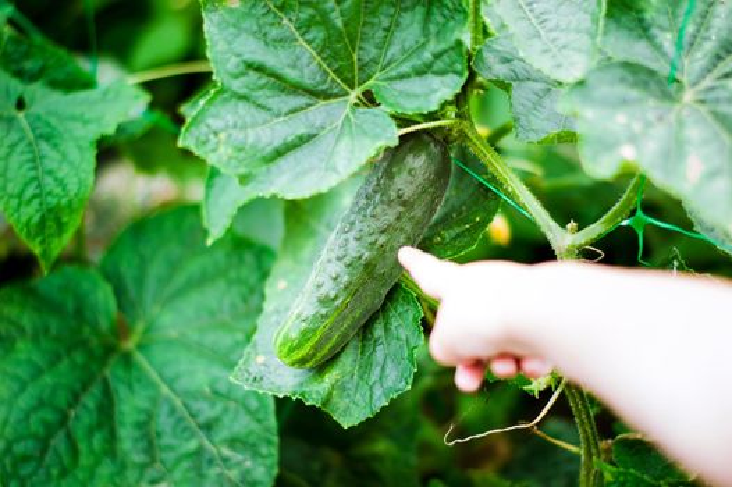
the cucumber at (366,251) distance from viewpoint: 21.1 in
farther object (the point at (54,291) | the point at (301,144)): The point at (54,291)
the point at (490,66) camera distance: 21.1 in
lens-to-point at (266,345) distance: 23.6 in
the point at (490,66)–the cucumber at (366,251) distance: 3.9 in
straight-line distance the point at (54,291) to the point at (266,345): 8.1 in
